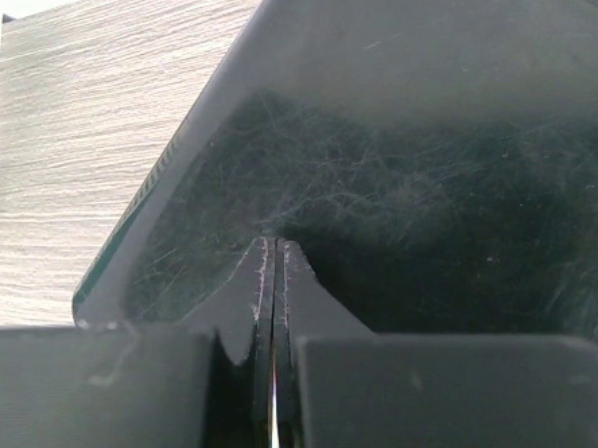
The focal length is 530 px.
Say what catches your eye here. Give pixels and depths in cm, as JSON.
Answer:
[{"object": "black box", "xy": [461, 109], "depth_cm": 13.1}]

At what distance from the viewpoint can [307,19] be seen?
152 mm

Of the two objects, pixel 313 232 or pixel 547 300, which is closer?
pixel 547 300

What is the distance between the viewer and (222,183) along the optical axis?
0.163m

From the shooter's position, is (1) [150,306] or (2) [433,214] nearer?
(2) [433,214]

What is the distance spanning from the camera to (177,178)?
0.173m

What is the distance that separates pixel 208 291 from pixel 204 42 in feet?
0.945

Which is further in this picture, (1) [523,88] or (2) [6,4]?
(2) [6,4]

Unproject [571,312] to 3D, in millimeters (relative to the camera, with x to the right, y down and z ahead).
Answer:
(60, 19, 118)

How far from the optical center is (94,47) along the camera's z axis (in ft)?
1.482

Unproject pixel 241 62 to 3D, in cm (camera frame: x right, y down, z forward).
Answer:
(-1.8, -5.1, 16.3)

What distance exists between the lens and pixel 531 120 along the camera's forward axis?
0.404ft

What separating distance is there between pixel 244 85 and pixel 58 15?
0.406m

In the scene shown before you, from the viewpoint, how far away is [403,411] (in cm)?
3.3

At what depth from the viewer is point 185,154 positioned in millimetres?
172

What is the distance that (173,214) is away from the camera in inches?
6.78

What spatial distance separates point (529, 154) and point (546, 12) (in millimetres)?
34

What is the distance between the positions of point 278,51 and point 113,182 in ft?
1.044
